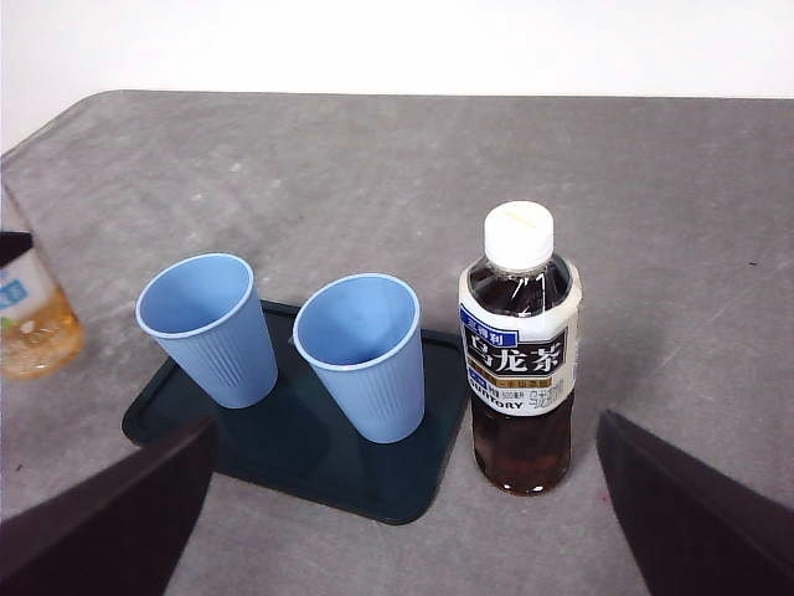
The cap at (519, 229) is approximately 3.0 cm in width.
The width across the blue cup at (200, 309) works out to 7.5 cm.
The depth at the bottle at (522, 291) is 25.8 cm.
In reality, the bottle at (522, 291) is 5.6 cm wide.
At full length, the blue cup at (200, 309) measures close to 12.1 cm.
The blue cup at (200, 309) has a depth from the camera of 43.9 cm.
